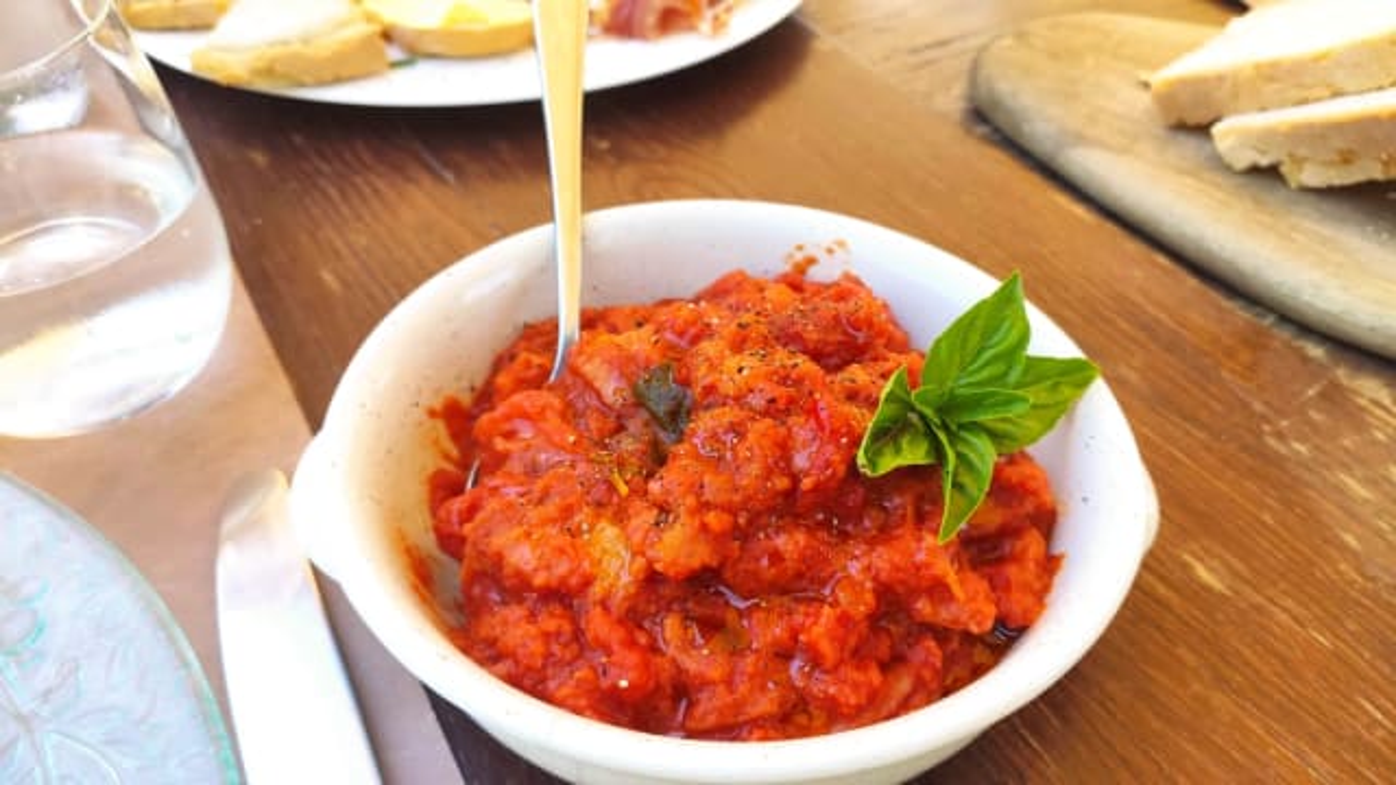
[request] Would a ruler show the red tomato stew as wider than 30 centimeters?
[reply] No
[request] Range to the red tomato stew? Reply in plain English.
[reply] The camera is 32.8 centimeters from the red tomato stew.
